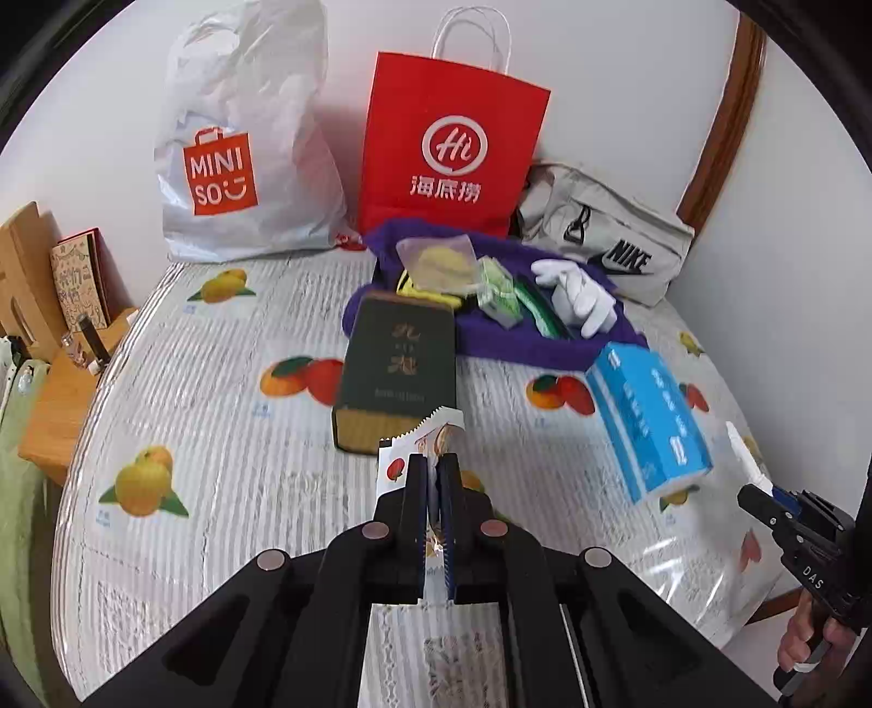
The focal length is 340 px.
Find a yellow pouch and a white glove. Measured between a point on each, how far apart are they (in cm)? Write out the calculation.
Yellow pouch: at (436, 264), depth ≈ 36.0 cm
White glove: at (581, 297), depth ≈ 35.9 cm
Difference across the image ≈ 17.3 cm
Depth difference = 36.0 − 35.9 = 0.1 cm
Distance = √(difference across the image² + depth difference²) = √(17.3² + 0.1²) = 17.3 cm
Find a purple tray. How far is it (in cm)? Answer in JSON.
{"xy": [518, 338], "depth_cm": 31.8}
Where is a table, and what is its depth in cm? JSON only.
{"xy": [218, 436], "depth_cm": 22.5}
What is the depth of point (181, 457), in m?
0.205
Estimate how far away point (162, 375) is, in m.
0.243
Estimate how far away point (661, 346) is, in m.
0.444
